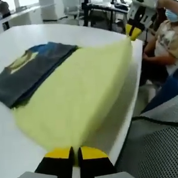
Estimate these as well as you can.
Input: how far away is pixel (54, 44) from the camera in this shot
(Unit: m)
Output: 0.418 metres.
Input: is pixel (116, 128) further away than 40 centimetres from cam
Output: No.
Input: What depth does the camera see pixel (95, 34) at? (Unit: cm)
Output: 53.8 centimetres.
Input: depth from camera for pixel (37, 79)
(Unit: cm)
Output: 28.6 centimetres.
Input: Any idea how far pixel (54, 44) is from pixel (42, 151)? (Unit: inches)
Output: 15.4 inches.
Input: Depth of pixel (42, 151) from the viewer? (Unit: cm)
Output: 17.9 centimetres.
